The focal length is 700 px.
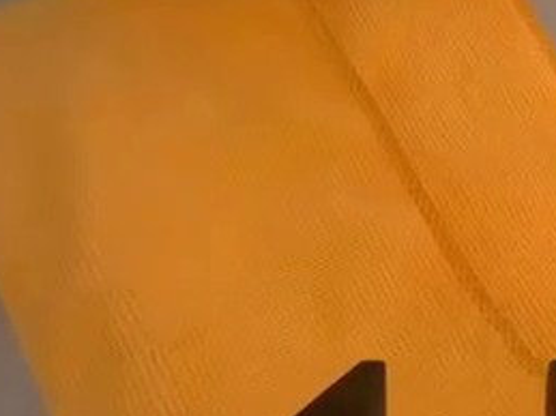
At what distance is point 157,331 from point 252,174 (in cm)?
5.4

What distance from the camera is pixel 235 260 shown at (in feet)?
0.679

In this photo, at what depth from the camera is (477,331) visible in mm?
195

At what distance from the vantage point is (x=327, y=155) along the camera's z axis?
0.219 metres

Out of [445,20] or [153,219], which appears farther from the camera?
[445,20]

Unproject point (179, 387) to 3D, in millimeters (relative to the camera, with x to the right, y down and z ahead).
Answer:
(-26, 48, 193)

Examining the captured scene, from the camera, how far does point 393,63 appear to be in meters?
0.229

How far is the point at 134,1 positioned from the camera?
0.784ft

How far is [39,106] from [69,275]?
53 millimetres

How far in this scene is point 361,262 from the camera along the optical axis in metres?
0.206

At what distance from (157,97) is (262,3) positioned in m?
0.048

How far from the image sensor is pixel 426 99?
0.224 meters

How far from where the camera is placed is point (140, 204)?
0.213 metres

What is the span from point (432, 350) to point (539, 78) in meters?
0.102

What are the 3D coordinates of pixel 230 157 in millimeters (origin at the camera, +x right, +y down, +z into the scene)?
(-13, -15, 219)

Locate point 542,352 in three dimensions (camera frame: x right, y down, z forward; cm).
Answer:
(7.6, 4.2, 19.1)

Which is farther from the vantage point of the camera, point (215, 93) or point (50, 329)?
point (215, 93)

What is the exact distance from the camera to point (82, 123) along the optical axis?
0.222 metres

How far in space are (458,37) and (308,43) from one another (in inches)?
1.99

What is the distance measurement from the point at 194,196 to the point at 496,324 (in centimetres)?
9.7
